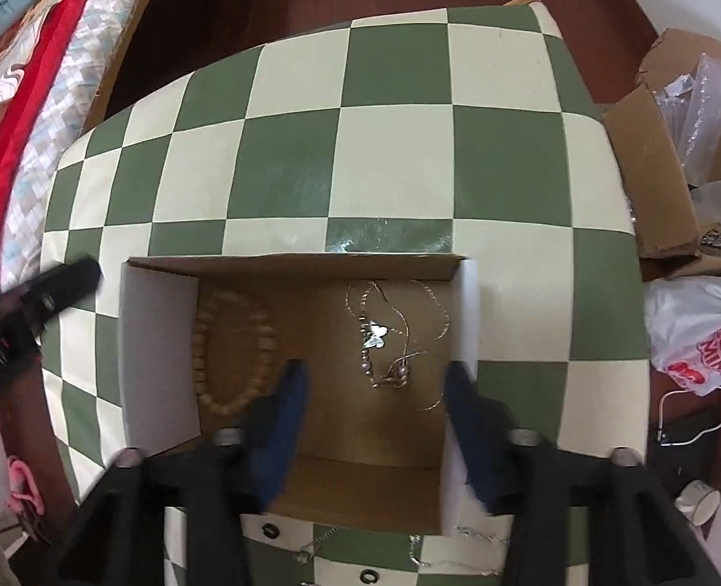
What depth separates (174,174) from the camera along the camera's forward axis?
0.247 m

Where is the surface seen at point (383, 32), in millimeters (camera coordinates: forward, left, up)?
(216, -15, 200)

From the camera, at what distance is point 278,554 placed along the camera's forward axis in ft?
0.695

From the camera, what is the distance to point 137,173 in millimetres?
258

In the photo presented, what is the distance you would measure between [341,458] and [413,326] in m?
0.096

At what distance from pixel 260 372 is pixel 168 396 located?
0.211 ft

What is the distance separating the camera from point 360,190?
0.213 m

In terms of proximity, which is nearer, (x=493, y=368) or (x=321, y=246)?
(x=493, y=368)

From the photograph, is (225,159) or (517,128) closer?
(517,128)

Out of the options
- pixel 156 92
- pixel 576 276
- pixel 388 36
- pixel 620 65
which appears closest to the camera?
pixel 576 276

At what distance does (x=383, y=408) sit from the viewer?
0.202 meters

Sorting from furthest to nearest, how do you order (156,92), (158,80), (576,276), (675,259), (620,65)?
1. (158,80)
2. (620,65)
3. (675,259)
4. (156,92)
5. (576,276)

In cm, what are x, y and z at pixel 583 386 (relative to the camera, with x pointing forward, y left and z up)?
(17.7, -13.4, -5.8)

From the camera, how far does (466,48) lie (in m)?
0.202

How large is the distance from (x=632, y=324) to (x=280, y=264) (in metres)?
0.211

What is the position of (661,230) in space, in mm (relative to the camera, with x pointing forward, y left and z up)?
(423, -504, 100)

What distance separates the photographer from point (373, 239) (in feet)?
0.686

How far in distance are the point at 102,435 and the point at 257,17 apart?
1.089 metres

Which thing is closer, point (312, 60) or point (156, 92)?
point (312, 60)

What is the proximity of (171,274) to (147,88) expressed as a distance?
1081 mm

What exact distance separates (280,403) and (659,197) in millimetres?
637

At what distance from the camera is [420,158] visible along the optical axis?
0.205 meters

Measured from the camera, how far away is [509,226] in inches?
7.56
